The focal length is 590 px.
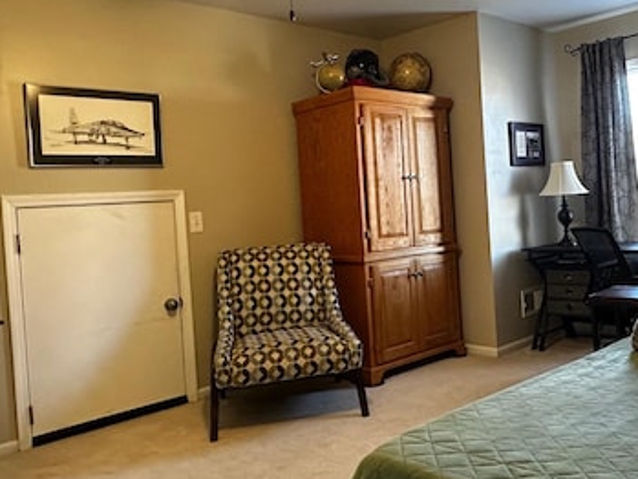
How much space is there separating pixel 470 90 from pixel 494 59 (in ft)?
1.06

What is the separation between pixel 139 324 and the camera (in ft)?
12.3

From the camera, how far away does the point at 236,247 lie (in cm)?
410

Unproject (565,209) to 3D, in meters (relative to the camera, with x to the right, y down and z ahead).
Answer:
(1.96, -0.24, 4.45)

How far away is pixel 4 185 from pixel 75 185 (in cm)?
33

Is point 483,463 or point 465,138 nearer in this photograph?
point 483,463

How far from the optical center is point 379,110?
393cm

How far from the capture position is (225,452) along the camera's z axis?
306 centimetres

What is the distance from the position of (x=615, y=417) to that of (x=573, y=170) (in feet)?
10.6

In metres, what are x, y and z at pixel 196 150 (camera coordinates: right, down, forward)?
(-0.75, -0.57, 3.94)

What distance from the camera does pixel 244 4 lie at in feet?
12.9

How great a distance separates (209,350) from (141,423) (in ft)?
1.88

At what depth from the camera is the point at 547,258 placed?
13.9 feet

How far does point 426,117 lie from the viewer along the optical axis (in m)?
4.20

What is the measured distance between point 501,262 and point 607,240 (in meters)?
0.82

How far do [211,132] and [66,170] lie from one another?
0.88m

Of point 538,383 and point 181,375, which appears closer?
point 538,383

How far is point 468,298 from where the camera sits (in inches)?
172

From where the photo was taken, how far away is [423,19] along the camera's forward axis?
425 cm

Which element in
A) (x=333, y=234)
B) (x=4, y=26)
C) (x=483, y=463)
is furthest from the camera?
(x=333, y=234)

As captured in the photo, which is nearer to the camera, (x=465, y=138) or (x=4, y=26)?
(x=4, y=26)

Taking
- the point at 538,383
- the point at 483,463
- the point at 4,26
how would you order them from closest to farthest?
1. the point at 483,463
2. the point at 538,383
3. the point at 4,26

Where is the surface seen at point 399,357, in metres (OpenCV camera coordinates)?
(0.56, 0.79, 4.01)
